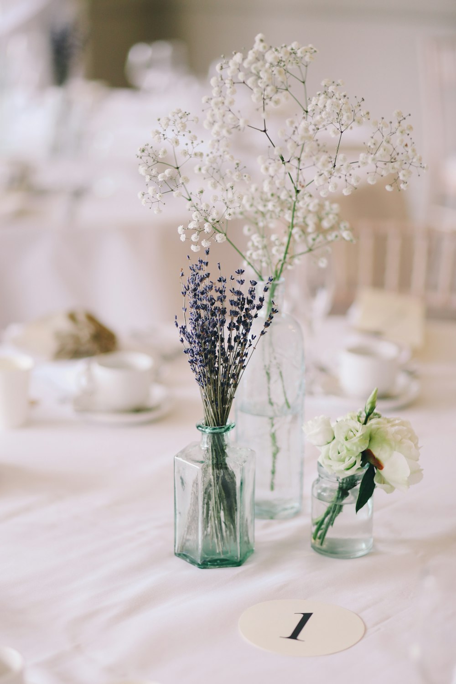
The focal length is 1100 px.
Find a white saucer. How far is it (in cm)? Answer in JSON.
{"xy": [383, 403], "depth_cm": 127.2}
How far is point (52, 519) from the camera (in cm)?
101.2
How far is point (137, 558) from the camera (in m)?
0.946
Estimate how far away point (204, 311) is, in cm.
90.2
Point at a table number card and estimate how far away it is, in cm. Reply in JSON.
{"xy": [301, 626], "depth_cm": 85.1}
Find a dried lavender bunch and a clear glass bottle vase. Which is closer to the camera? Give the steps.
Dried lavender bunch: pixel (220, 377), depth ≈ 90.3 cm
Clear glass bottle vase: pixel (275, 411), depth ≈ 101.1 cm
Comparison: 90.3 < 101.1
Closer: dried lavender bunch
